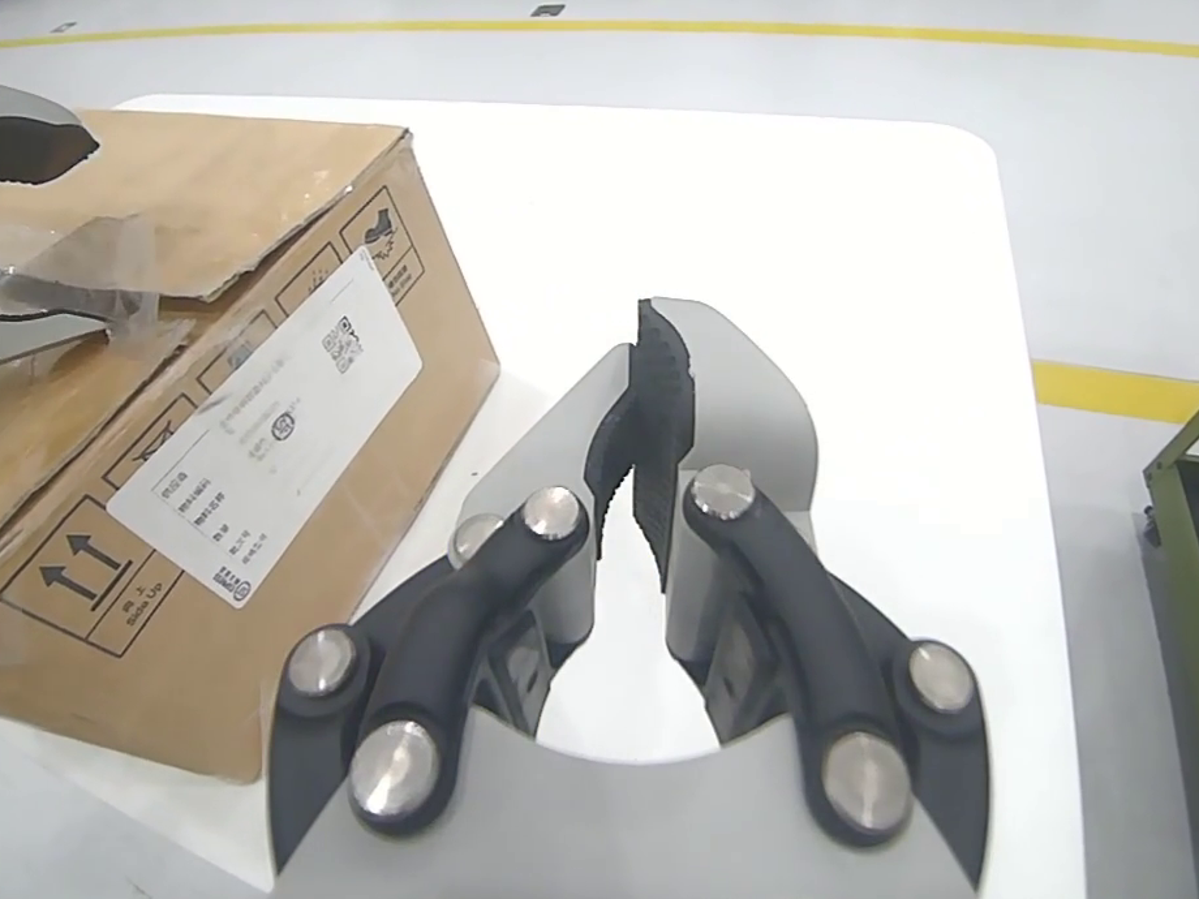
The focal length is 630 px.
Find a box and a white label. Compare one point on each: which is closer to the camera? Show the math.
Box: pixel (28, 556), depth ≈ 15.5 cm
White label: pixel (231, 489), depth ≈ 21.2 cm
Comparison: 15.5 < 21.2
Closer to the camera: box
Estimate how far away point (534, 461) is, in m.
0.099
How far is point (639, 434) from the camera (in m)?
0.120
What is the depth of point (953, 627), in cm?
26.6
